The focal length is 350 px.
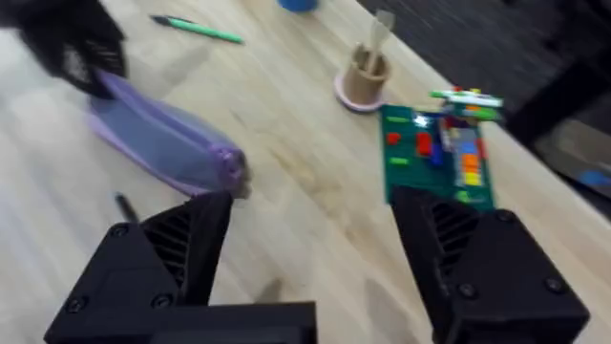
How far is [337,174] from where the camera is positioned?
1.594 ft

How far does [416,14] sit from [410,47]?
0.253 metres

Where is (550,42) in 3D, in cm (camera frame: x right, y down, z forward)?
(130.6, -67.6, 189.3)

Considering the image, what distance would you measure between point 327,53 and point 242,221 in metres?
0.308

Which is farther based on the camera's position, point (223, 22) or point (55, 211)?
point (223, 22)

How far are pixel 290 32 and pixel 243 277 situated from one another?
1.292 ft

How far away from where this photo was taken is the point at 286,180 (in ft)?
1.553

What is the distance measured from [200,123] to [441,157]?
0.325 meters

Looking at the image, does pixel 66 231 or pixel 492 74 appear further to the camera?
pixel 492 74

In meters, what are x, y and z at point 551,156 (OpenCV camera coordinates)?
(1.035, -0.046, 1.494)

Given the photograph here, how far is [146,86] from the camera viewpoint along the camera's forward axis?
504mm

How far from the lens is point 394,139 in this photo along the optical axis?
50.6 centimetres

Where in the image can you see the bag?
(168, 139)

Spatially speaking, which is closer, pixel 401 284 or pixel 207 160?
pixel 207 160

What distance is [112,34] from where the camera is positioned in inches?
15.32

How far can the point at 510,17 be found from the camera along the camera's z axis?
1960mm

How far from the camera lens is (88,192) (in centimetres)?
43.4

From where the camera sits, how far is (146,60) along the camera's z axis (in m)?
0.522
